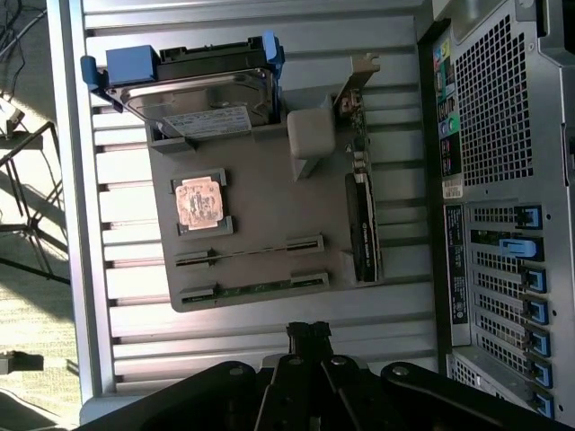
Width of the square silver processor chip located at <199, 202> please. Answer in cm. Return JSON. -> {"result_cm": 4.3}
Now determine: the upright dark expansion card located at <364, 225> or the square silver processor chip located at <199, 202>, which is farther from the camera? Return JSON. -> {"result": "square silver processor chip"}
